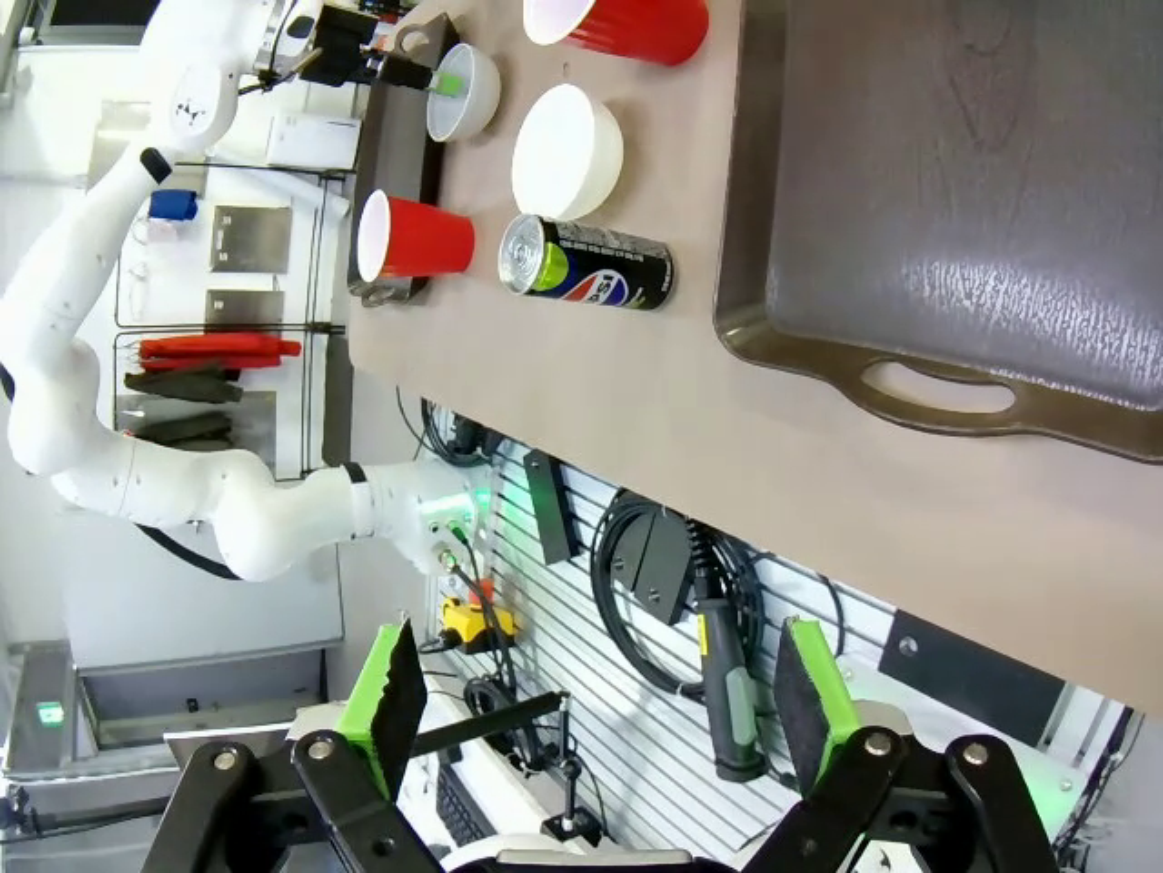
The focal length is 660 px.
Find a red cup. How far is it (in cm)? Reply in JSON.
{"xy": [406, 240], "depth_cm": 64.8}
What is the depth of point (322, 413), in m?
4.060
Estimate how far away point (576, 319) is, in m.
0.551
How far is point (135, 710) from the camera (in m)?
3.645
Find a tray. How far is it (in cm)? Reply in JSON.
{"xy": [958, 153], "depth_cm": 27.6}
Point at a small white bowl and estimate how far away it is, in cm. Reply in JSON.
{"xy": [567, 155], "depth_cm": 46.2}
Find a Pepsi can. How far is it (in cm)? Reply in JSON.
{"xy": [551, 259], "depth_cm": 38.8}
